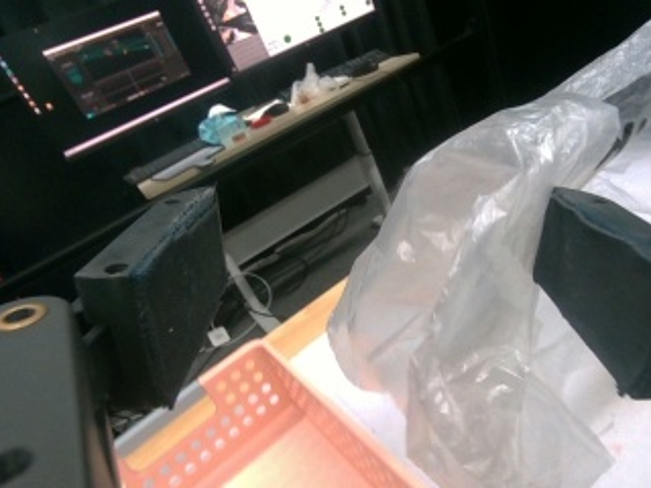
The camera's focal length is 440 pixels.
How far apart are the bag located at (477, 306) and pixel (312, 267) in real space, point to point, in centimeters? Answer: Straight line: 195.4 cm.
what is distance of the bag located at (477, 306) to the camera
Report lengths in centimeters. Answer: It's about 10.6 cm away.
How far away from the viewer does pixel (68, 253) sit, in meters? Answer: I'd say 1.014 m.
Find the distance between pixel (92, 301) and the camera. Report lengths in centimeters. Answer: Around 7.4 cm.
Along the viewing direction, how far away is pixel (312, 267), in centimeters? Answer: It's 205.6 cm away.
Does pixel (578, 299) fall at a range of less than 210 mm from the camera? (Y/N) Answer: Y
